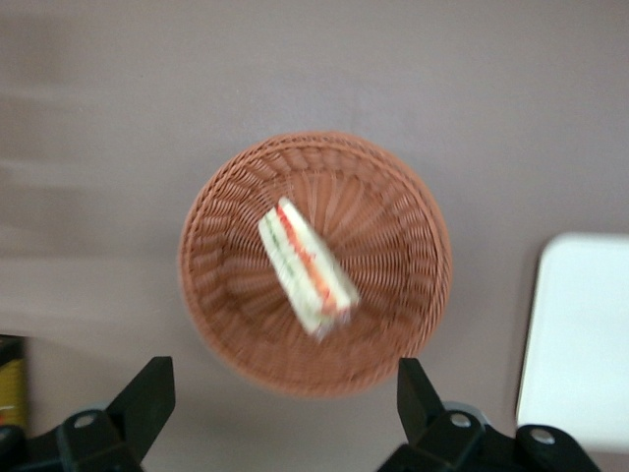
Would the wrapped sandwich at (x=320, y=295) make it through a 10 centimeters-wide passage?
Yes.

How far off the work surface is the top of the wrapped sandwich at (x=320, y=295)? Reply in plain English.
It reaches 13.0 centimeters.

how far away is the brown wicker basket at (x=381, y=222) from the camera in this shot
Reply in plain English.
43.7 centimeters.

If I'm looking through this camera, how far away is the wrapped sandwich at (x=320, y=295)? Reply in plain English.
I'd say 34.8 centimeters.

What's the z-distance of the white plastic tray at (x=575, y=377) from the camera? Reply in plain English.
Roughly 48.1 centimeters.

